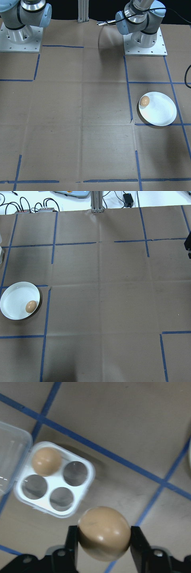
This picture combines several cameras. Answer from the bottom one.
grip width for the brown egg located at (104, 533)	4.0 centimeters
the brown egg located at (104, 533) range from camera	13.6 centimeters
